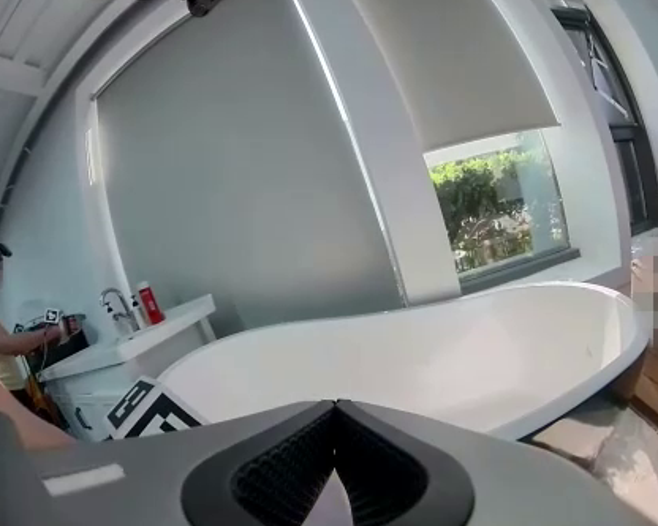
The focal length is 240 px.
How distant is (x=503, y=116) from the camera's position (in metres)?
0.843

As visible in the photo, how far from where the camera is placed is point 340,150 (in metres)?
0.998

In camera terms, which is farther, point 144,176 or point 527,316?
point 144,176

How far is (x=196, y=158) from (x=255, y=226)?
495 mm

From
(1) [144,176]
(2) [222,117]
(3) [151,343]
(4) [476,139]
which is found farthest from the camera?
(1) [144,176]

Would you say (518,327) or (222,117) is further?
(222,117)

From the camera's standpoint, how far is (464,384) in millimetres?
735

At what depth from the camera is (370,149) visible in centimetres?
82.2

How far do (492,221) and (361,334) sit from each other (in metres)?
0.917

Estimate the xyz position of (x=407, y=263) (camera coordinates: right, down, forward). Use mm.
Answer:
(283, -3, 843)

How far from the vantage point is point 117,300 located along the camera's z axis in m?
1.093

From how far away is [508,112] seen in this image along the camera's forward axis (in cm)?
83.6

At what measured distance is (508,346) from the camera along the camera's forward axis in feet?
2.258

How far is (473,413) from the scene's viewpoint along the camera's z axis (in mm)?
678

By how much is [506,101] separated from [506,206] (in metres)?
0.519

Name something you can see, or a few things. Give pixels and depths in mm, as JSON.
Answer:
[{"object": "bathtub", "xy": [465, 346], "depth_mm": 745}]

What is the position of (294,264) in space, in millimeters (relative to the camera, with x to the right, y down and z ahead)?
(-154, 6, 1087)

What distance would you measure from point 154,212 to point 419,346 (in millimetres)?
1496
